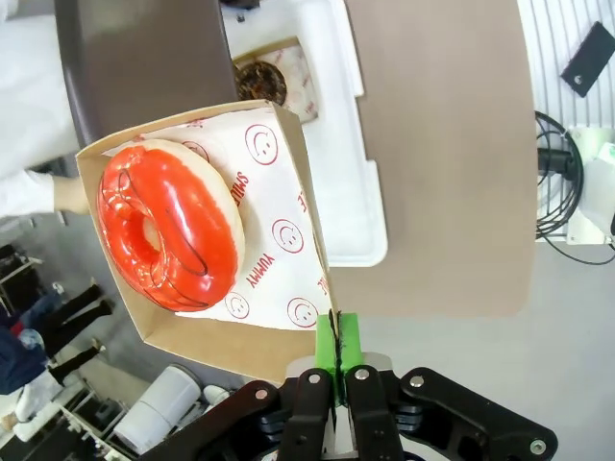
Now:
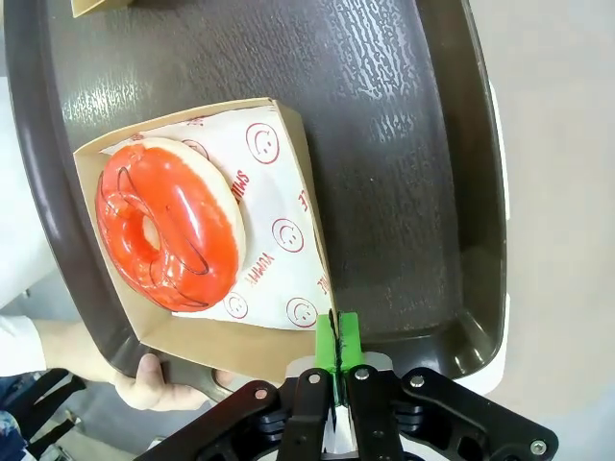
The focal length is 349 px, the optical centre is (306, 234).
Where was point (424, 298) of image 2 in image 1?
[214, 97]
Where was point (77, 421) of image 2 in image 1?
[102, 348]
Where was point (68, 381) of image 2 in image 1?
[96, 306]
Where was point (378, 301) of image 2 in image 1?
[194, 101]
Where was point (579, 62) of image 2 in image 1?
out of view
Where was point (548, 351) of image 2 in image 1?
[440, 231]
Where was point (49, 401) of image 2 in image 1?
[73, 324]
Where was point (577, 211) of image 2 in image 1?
[442, 93]
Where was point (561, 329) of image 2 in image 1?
[450, 210]
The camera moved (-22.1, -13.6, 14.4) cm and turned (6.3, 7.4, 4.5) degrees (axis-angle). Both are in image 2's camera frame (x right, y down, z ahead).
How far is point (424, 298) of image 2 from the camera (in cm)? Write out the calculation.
Same point in image 1: (214, 97)
Lens distortion: too large to triangulate
Estimated depth ≈ 19.6 cm
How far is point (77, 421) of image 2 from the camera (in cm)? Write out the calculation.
Same point in image 1: (102, 348)
Lens distortion: too large to triangulate
Estimated depth ≈ 289.1 cm
